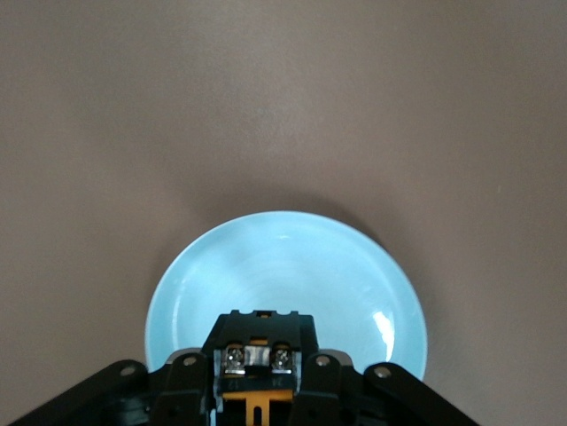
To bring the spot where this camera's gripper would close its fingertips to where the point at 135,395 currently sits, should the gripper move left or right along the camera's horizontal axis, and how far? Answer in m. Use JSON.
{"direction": "left", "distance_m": 0.036}

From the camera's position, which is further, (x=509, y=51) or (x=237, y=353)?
(x=509, y=51)

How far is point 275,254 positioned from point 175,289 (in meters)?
0.07

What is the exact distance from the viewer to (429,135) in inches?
8.87

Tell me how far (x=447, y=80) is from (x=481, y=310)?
15.7cm

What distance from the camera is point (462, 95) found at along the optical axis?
0.22 meters

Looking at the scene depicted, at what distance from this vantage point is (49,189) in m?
0.24

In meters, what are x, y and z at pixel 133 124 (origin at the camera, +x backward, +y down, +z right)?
(-0.231, -0.062, -0.104)

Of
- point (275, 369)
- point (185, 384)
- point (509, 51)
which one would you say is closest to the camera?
point (185, 384)

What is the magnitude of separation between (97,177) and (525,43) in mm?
296

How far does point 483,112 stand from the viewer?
0.22 metres

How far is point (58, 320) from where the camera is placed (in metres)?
0.25

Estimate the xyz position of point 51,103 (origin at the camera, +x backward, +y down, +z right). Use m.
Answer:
(-0.232, -0.077, -0.160)

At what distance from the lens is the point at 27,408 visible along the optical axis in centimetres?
26.0

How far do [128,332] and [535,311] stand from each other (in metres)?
0.29

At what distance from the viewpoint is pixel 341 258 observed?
0.752 ft

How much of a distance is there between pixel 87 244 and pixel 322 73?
20.1 centimetres

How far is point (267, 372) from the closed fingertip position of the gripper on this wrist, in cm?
4.1

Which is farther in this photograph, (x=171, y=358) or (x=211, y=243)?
(x=211, y=243)

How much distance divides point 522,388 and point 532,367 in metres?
0.02

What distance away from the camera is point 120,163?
235 mm

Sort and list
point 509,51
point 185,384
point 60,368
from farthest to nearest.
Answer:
1. point 60,368
2. point 509,51
3. point 185,384

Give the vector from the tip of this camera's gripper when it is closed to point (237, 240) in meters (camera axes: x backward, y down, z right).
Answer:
(-0.064, -0.047, -0.022)

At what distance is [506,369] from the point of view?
242 millimetres

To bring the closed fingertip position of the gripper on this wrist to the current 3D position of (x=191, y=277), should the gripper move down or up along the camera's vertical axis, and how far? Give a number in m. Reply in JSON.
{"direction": "up", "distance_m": 0.021}

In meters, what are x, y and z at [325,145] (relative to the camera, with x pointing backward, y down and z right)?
(-0.228, -0.047, 0.026)
